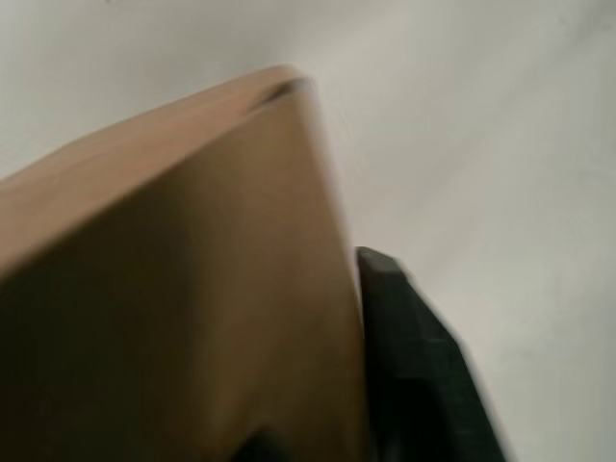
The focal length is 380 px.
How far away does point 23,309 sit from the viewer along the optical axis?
6.0cm

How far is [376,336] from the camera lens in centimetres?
6.6

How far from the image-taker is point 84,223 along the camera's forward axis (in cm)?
9.1

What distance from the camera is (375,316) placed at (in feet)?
0.224

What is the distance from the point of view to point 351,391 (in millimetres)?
63

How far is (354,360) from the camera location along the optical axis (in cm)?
6.5

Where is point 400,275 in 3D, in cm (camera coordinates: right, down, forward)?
(1.9, 1.0, 7.9)

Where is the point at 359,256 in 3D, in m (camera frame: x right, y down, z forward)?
(0.011, 0.006, 0.082)

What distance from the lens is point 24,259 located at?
8.6cm

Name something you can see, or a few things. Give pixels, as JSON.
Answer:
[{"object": "brown cardboard wall", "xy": [193, 290]}]

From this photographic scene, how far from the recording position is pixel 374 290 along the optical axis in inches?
2.86
